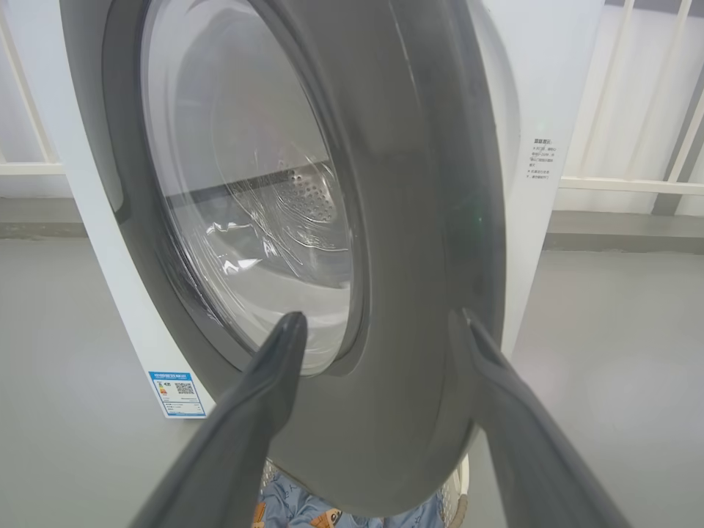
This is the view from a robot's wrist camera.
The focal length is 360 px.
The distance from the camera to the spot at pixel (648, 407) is 637mm.
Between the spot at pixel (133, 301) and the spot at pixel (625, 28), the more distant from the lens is the spot at pixel (625, 28).
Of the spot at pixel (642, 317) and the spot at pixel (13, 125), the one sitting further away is the spot at pixel (13, 125).
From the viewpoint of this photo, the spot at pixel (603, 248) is 1192mm away.
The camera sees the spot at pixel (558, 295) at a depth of 970mm.
